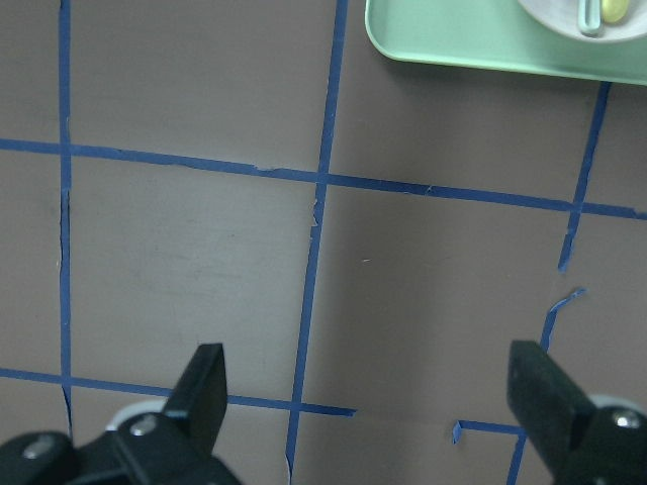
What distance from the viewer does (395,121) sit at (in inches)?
16.77

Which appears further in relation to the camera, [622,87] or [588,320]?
[588,320]

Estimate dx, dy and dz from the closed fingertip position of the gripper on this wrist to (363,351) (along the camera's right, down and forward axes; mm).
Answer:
(20, 72, 316)

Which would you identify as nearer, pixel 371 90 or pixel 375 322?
pixel 371 90

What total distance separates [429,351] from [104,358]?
0.33 metres

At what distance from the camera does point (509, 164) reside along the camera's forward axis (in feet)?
1.42

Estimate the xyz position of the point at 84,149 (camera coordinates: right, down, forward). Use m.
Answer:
(-0.228, -0.085, 0.435)

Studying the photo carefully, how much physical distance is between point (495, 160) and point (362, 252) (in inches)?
5.86

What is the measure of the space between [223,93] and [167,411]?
363mm

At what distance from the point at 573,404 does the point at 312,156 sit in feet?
1.16

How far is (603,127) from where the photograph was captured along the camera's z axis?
0.42 m

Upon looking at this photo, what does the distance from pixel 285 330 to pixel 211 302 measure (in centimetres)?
7.8

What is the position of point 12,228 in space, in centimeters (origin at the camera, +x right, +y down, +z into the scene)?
(-30.7, -1.1, 45.3)

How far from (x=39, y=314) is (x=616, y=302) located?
57.0 centimetres

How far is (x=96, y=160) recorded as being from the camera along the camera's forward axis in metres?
0.44

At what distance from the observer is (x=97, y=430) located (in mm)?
500

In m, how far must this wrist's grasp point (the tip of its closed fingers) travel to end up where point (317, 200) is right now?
0.29

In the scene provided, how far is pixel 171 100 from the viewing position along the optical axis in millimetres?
425

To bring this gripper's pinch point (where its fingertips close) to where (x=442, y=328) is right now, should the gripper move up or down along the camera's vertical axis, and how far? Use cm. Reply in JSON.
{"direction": "down", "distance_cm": 4.9}

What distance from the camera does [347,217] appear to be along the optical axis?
44.6 centimetres

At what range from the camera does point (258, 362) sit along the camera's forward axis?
47.9 centimetres

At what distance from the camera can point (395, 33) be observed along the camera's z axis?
1.340 feet

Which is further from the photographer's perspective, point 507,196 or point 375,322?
point 375,322

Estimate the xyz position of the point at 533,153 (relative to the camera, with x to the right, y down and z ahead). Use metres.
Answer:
(0.183, -0.080, 0.430)

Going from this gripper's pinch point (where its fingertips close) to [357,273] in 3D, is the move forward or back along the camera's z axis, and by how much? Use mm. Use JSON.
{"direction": "forward", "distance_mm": 298}
